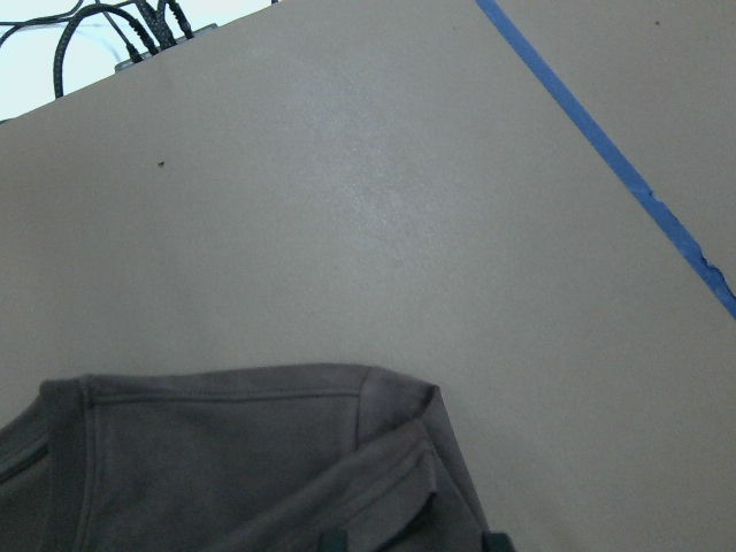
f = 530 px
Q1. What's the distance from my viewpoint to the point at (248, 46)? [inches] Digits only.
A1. 13.0

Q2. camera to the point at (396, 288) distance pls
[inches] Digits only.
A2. 10.3

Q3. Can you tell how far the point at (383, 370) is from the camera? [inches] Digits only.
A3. 9.6

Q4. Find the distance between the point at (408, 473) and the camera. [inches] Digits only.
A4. 8.9

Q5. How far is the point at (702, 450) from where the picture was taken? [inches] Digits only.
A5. 8.8

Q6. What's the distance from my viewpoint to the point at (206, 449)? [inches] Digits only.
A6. 9.4

